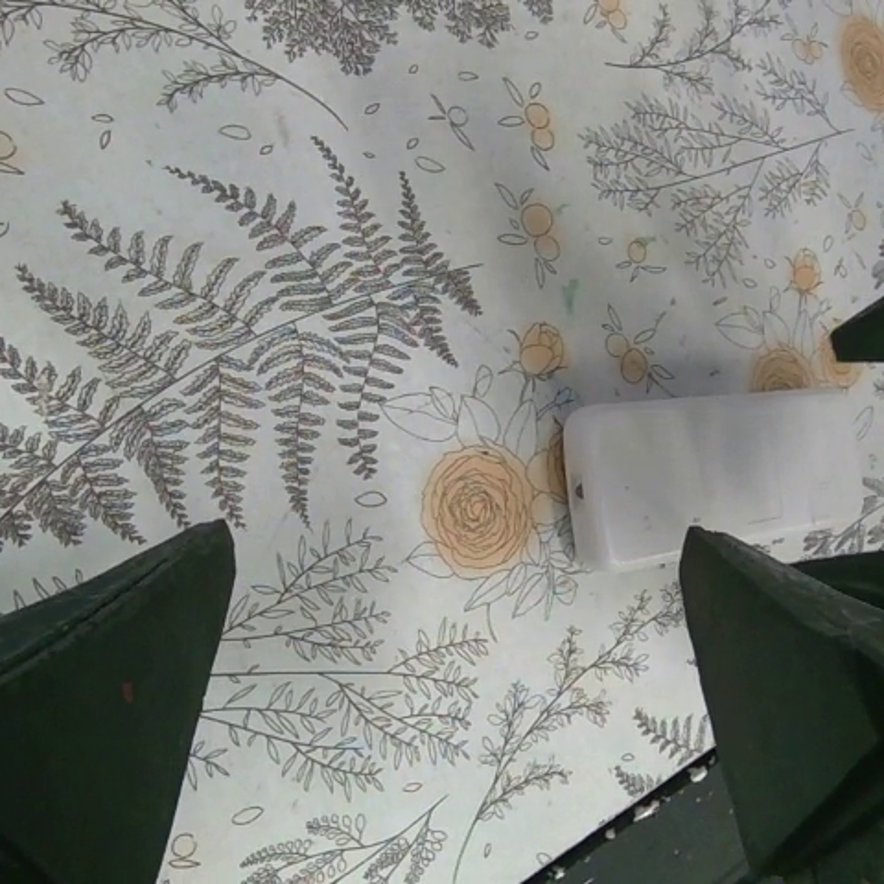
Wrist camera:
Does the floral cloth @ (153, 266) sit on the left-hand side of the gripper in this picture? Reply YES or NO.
YES.

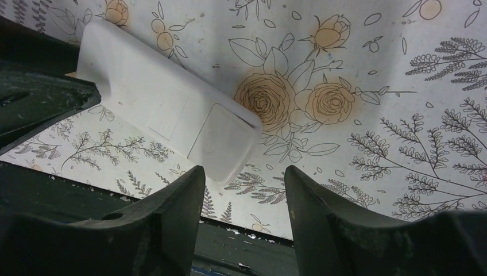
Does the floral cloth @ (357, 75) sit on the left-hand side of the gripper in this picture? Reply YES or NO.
NO.

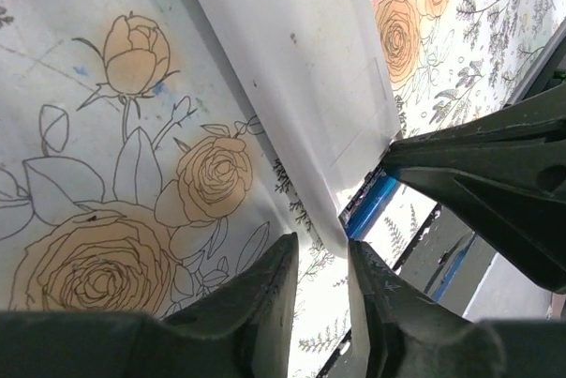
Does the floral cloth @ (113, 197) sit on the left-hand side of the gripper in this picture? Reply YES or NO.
YES.

